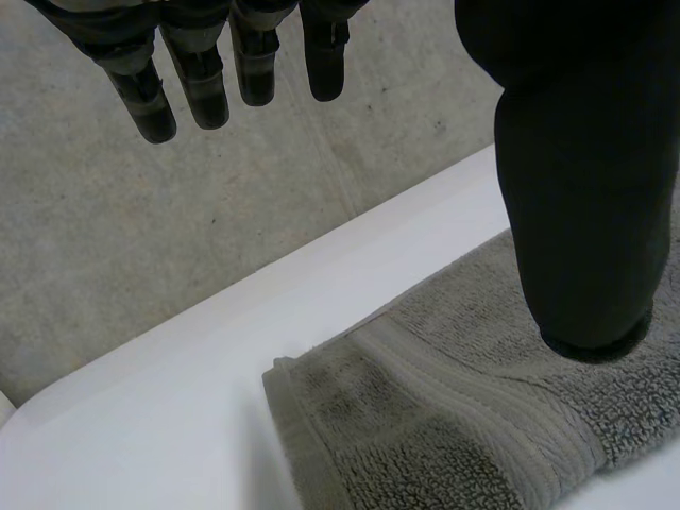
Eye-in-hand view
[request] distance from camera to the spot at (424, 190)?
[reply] about 68.5 centimeters
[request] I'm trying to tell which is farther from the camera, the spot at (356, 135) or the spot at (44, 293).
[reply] the spot at (356, 135)
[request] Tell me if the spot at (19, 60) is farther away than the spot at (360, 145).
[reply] no
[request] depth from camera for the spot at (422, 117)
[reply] about 72.2 centimeters
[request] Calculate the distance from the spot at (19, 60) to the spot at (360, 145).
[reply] about 47.2 centimeters
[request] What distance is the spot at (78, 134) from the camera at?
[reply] about 55.2 centimeters
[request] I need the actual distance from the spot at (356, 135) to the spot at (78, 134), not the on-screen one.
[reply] about 40.1 centimeters
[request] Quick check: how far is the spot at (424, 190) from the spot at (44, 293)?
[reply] about 58.0 centimeters
